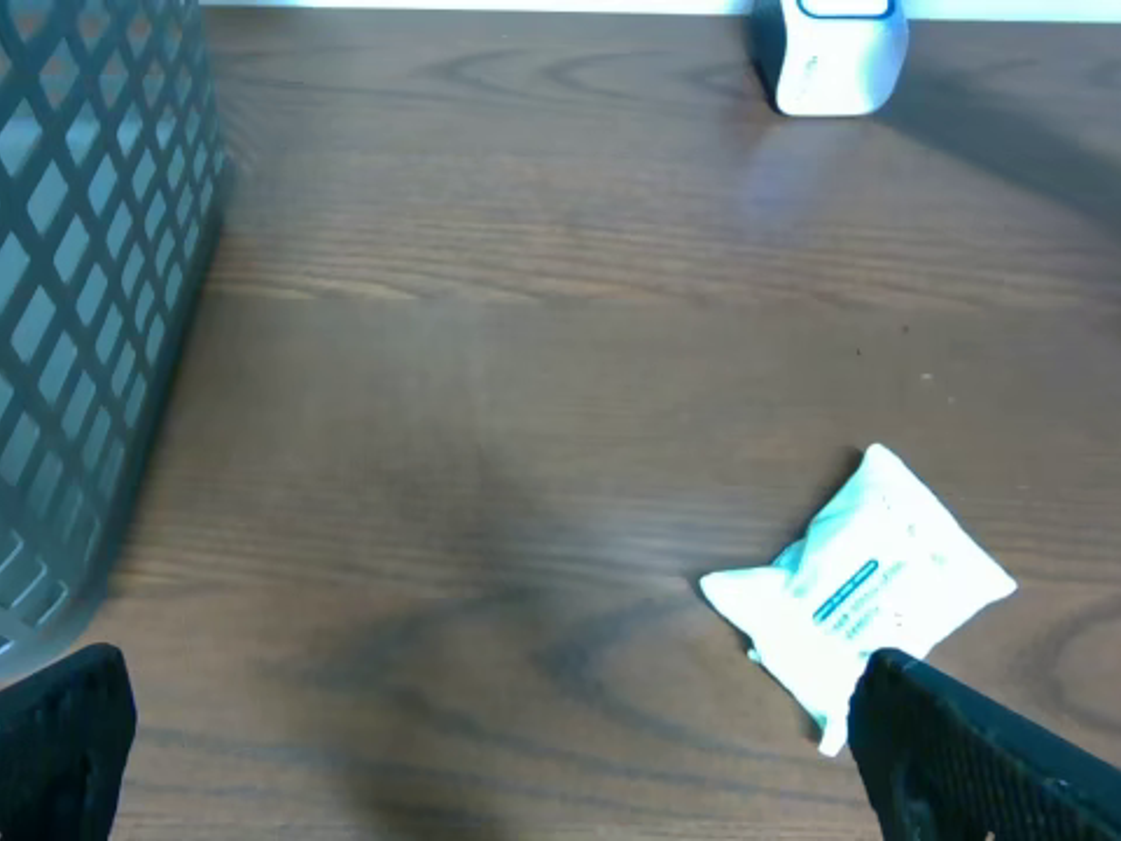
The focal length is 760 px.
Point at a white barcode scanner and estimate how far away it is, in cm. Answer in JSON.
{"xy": [825, 43], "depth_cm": 51.8}
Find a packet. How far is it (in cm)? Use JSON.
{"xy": [883, 580], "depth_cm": 32.8}
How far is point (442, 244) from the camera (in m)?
0.48
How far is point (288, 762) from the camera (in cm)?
30.5
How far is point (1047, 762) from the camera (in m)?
0.07
